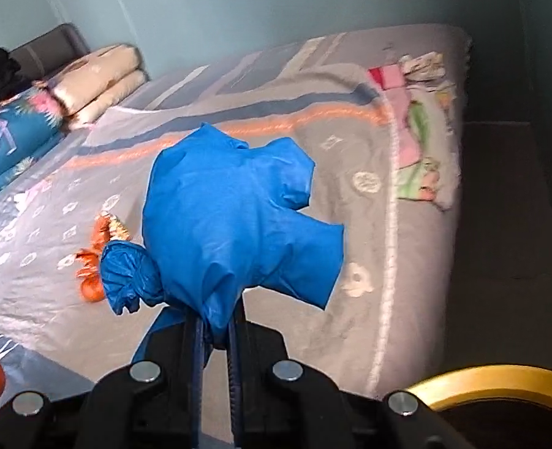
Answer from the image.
Taking 200 centimeters as the threshold, is the point at <280, 118> beyond it from the camera? (yes/no) -> no
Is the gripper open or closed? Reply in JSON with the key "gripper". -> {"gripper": "closed"}
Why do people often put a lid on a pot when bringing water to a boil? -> The lid traps heat, so the water boils faster.
how far away is the point at <334, 20> from the point at <280, 118>
Reply in plain English. -> ~96.2 centimeters
Camera-wise, the crumpled blue glove @ <236, 226> or the point at <111, 55>, which is closer? Reply in plain English. -> The crumpled blue glove @ <236, 226>.
Distance, the point at <164, 68> to the crumpled blue glove @ <236, 226>? Reply in plain English. -> About 227.7 centimeters.
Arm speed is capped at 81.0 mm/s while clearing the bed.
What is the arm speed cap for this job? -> 81.0 mm/s
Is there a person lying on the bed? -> No, nobody is there.
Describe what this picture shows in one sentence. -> A black gripper holds up a crumpled blue item over a bed with a grey patterned cover, with pillows and some colourful cloth lying on it.
